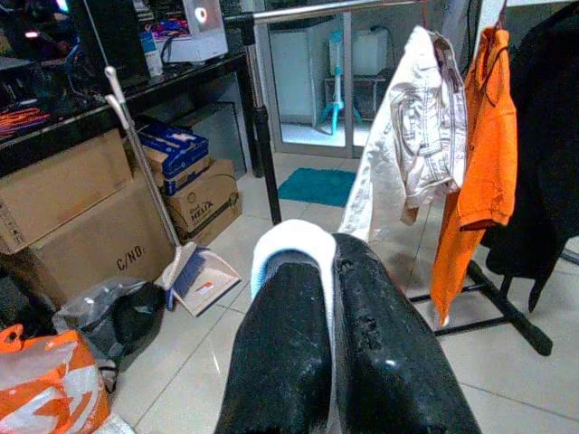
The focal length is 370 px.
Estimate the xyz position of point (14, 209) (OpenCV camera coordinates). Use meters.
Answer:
(-0.758, -0.012, 0.996)

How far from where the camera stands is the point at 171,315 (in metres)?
1.257

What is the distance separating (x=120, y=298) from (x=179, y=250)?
0.246 meters

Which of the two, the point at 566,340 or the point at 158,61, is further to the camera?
the point at 158,61

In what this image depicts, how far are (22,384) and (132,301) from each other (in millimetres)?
402

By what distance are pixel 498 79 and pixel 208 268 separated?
3.685 feet

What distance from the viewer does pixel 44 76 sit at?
1169mm

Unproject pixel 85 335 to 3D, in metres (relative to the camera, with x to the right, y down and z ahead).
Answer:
(-0.605, 0.363, 1.074)

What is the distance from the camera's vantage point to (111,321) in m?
1.096

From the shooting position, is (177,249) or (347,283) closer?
(347,283)

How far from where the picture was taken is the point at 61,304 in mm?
1148

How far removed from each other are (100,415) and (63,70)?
1051 millimetres

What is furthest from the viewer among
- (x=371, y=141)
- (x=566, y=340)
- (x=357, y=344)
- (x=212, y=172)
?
(x=212, y=172)

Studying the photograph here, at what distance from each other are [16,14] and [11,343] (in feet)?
3.432

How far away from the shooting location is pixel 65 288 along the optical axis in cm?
110.9

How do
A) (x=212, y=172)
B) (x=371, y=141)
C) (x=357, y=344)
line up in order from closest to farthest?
(x=357, y=344) → (x=371, y=141) → (x=212, y=172)

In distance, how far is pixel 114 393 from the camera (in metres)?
1.035

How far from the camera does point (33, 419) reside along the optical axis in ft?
2.670

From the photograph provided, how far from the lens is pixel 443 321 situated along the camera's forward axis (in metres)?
0.975

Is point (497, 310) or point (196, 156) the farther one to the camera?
point (196, 156)

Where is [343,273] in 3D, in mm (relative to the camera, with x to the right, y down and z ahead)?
(11, 13, 76)

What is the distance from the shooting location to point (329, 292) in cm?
7.7

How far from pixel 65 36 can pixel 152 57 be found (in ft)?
0.932
